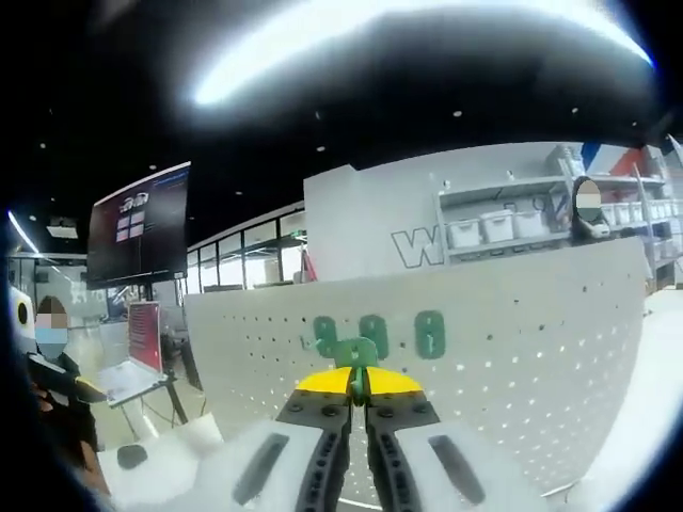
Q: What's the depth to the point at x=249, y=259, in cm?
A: 444.0 centimetres.
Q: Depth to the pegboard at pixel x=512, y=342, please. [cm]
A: 15.1 centimetres.
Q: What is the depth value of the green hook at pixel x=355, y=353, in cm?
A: 11.8 centimetres.
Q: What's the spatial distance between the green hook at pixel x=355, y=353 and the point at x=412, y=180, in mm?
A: 2847 millimetres.
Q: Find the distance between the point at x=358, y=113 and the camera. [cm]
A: 192.3 centimetres.
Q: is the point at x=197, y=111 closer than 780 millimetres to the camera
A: No.
